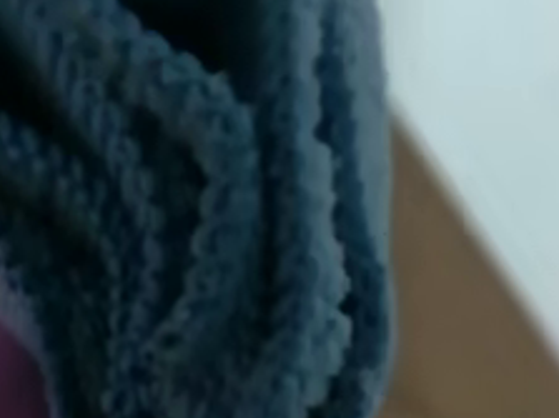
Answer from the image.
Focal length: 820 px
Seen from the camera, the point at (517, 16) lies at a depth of 30.2 centimeters.
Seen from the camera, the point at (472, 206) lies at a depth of 34.1 centimeters.
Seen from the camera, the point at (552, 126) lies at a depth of 32.2 centimeters.
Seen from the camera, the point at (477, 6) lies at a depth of 30.4 centimeters.
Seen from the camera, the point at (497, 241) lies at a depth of 34.7 centimeters.
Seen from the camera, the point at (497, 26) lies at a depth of 30.6 centimeters.
